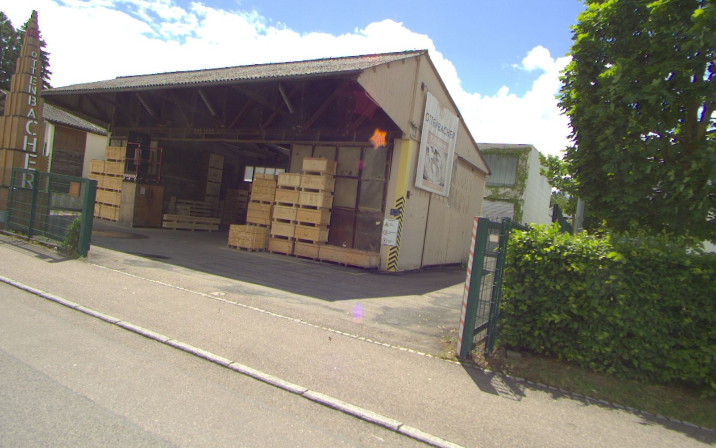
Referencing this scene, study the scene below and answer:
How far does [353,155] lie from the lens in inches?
624

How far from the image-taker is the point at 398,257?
1499 cm

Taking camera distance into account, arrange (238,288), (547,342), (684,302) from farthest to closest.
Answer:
(238,288) > (547,342) > (684,302)

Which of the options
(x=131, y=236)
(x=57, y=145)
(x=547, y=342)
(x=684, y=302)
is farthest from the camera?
(x=57, y=145)

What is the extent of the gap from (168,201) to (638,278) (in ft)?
78.2

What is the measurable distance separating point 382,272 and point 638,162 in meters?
9.26

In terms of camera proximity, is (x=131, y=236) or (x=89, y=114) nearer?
(x=131, y=236)

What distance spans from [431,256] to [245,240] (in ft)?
23.7

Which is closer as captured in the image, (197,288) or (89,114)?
(197,288)

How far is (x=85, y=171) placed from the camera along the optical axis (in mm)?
26954

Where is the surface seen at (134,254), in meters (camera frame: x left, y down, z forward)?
(5.99, 0.79, 11.67)

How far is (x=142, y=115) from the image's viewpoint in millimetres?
20533

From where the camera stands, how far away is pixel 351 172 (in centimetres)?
1594

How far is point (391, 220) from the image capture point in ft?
49.3

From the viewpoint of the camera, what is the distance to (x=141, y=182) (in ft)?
66.0

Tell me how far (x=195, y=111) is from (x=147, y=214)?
572 centimetres

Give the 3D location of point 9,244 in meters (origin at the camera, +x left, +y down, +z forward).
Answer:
(8.32, 0.47, 10.36)

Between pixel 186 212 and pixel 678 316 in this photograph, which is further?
pixel 186 212

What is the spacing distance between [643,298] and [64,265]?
10.00 m

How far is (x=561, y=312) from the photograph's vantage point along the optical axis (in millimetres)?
5531

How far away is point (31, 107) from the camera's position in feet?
44.0

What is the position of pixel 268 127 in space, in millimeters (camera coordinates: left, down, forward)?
(3721, -3827, 18202)

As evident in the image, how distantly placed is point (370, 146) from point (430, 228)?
388 centimetres
